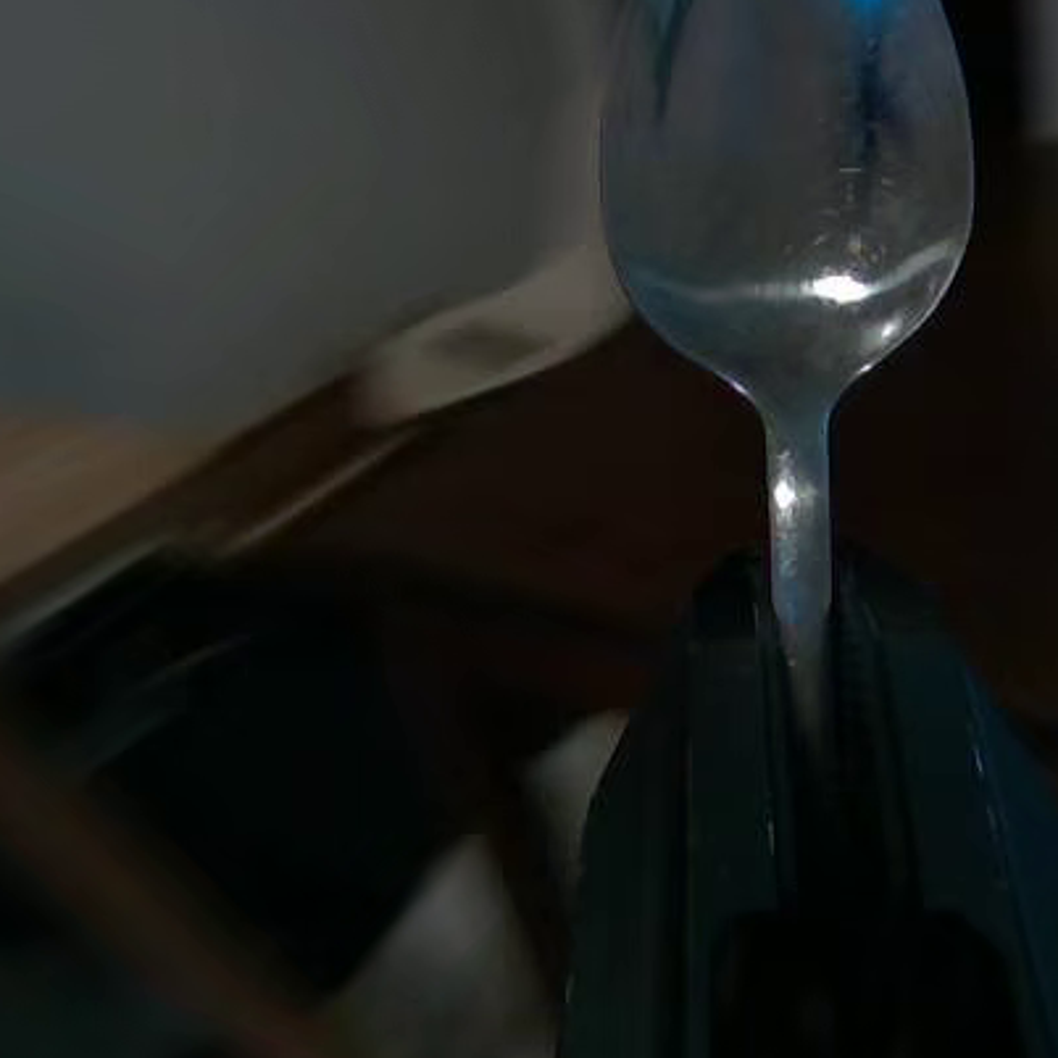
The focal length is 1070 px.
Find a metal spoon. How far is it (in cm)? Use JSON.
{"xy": [793, 169], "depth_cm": 11.4}
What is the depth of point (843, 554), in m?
0.10
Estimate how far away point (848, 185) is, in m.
0.11
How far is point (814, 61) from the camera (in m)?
0.11
